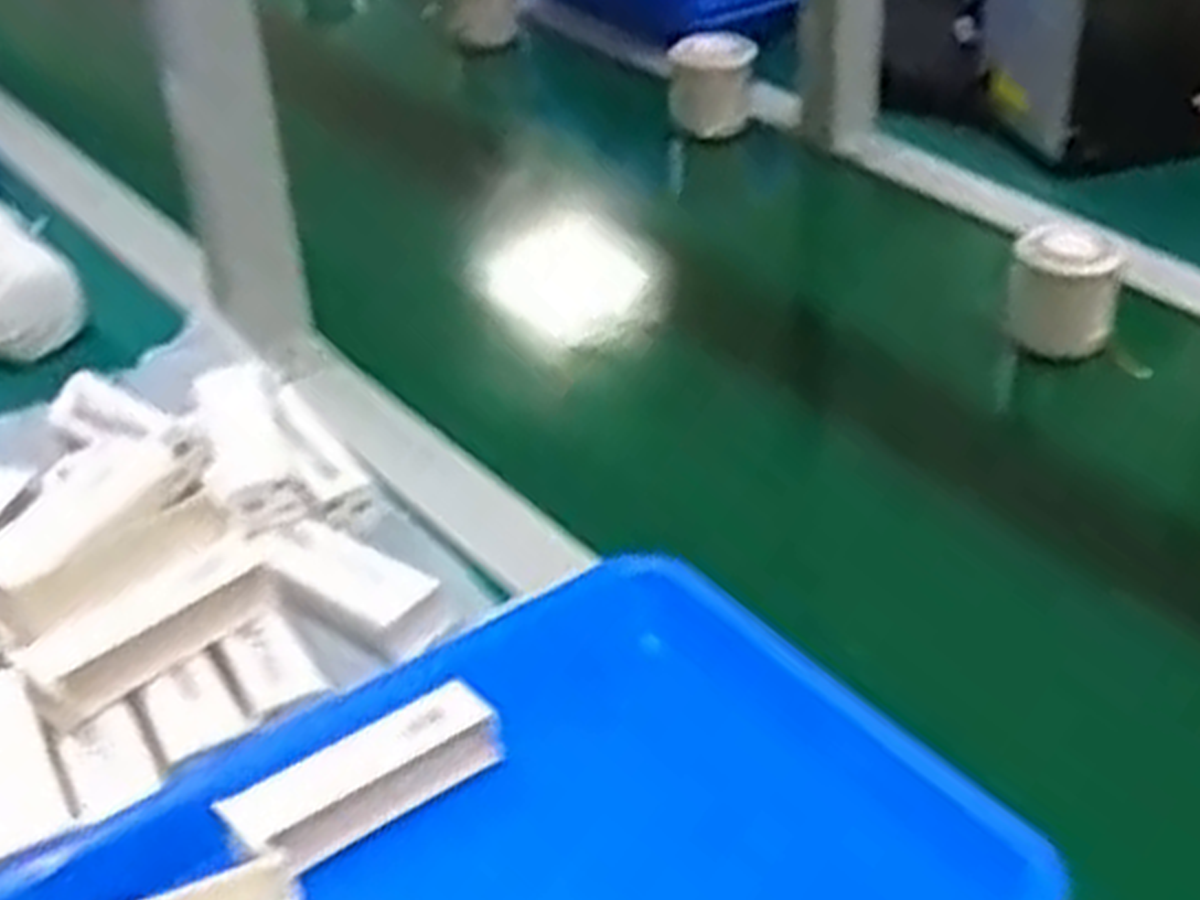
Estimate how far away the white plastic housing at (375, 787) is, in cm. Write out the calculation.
Edges: (241, 847), (496, 714)
Real size ≈ 11.1 cm
Size in the image = √((496 − 241)² + (847 − 714)²) = 288 px
Focal length ≈ 1560 px
Depth = focal length × real size ÷ size in the image = 1560 × 11.1 ÷ 288 = 60.1 cm
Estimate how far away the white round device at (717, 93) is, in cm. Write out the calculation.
Edges: (712, 31), (711, 141)
Real size ≈ 7.9 cm
Size in the image = √((712 − 711)² + (141 − 31)²) = 110 px
Depth = focal length × real size ÷ size in the image = 1560 × 7.9 ÷ 110 = 112.0 cm
